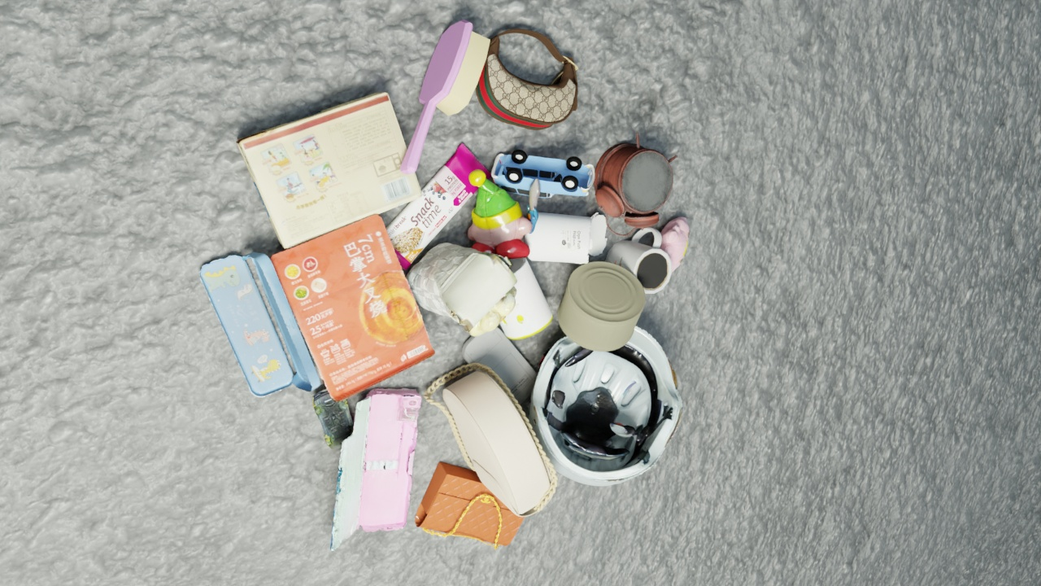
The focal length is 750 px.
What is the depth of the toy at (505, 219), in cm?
110.7
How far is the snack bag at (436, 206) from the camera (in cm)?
111.3
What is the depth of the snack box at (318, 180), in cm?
102.1
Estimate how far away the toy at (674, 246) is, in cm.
127.5
